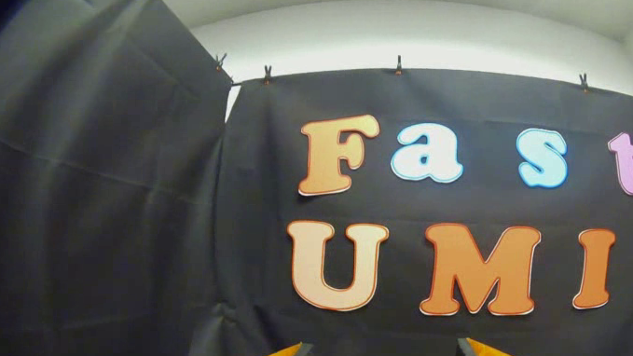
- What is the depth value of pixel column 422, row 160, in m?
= 0.649
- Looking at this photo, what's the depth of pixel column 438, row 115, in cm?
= 66.6
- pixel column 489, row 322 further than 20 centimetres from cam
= yes
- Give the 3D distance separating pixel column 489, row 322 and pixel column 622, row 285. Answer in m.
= 0.399
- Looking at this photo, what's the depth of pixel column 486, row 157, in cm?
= 60.0
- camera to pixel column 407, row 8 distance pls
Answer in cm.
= 104.7
